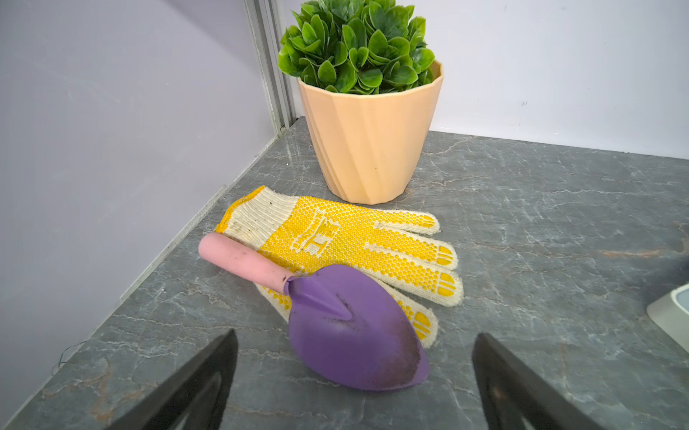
I need the 3D location of the yellow glove in the camera's coordinate frame (x right, y up, z backward). What is it in centimeters?
Answer:
(-1.3, -2.5, -24.0)
Describe the purple trowel's position with the gripper's fingertips as the reference point: three values x, y, z in centimeters, camera axes x right, y up, z backward.
Answer:
(0.4, -2.3, -7.2)
camera frame is x right, y up, z backward. where is the potted plant, in centimeters?
Answer:
(1.8, 5.7, -21.1)
